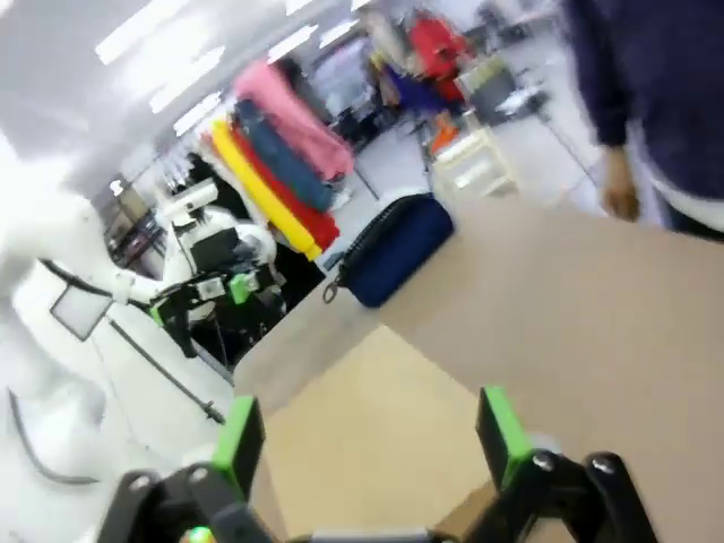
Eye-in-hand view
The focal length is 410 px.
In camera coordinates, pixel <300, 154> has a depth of 1.91 m.
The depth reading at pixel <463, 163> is 2.67 m.
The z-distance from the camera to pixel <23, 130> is 2.13 m.
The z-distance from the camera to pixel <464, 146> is 2.51 m.
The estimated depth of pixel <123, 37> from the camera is 2.34 m.
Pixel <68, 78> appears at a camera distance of 2.16 m.
